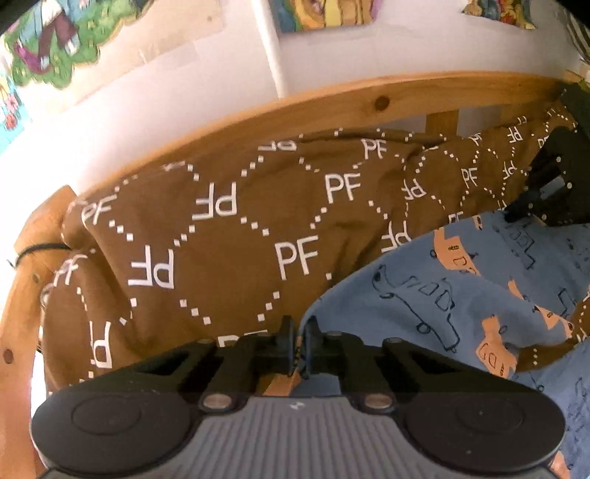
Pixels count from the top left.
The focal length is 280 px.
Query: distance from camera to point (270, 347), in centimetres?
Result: 9.6 cm
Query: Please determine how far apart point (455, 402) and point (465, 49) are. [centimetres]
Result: 46.9 cm
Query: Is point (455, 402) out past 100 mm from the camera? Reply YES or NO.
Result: NO
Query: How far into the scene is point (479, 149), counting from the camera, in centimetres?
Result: 28.1 cm
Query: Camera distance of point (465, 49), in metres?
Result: 0.270 m
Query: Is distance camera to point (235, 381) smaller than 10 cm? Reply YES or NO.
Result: YES
